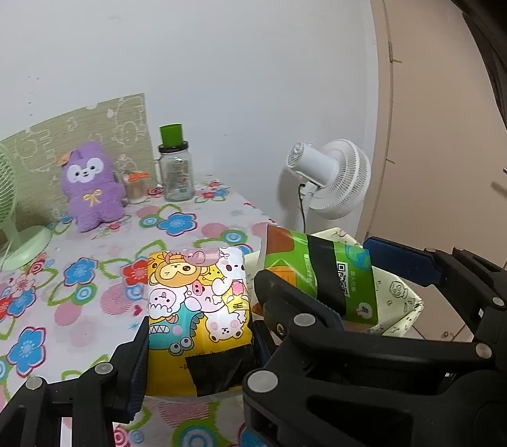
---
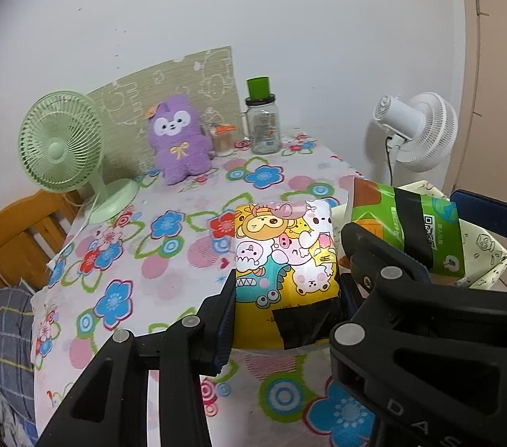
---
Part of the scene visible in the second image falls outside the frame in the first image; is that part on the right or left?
Left.
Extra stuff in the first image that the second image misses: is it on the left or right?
Right.
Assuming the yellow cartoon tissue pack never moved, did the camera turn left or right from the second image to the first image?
Right.
